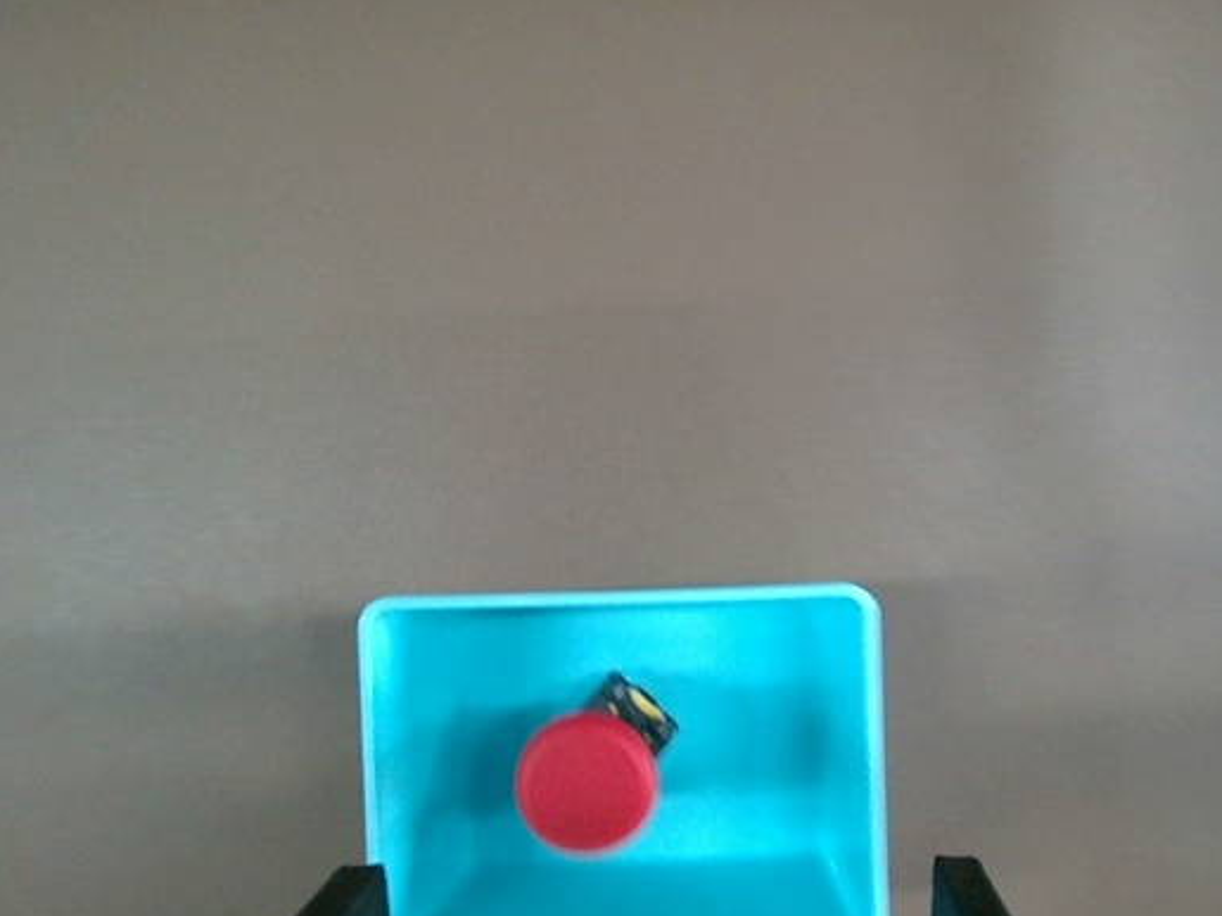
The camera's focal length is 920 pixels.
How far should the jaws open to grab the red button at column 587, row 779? about 1.5 in
